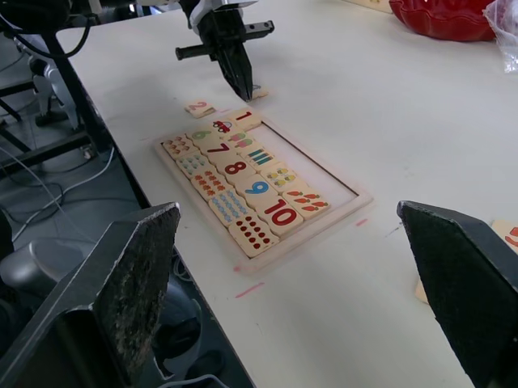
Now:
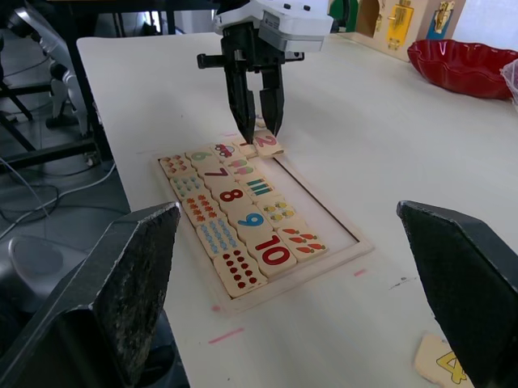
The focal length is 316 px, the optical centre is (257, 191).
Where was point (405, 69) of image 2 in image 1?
[388, 22]
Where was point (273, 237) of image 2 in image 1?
[280, 200]
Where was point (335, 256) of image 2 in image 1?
[337, 211]
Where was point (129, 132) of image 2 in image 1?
[129, 121]
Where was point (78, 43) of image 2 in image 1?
[57, 36]
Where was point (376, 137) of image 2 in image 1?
[366, 95]
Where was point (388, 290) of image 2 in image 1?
[388, 234]
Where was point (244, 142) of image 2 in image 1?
[240, 116]
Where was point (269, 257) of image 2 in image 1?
[278, 219]
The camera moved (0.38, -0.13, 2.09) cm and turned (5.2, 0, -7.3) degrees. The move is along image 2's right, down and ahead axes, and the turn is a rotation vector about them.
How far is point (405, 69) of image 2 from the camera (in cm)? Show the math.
Match in image 1: (388, 22)
Lens distortion: small
Without the rotation = (388, 22) rotated by (-5.2, 0, 7.3) degrees = (401, 74)
Shift in y = 74 - 69 = 5 px, too small to triangulate
Estimated depth ≈ 60.4 cm
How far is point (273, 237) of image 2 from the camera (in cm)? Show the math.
Match in image 1: (280, 200)
Lens distortion: small
Without the rotation = (280, 200) rotated by (-5.2, 0, 7.3) degrees = (277, 232)
Shift in y = 232 - 237 = -5 px, too small to triangulate
Estimated depth ≈ 24.9 cm
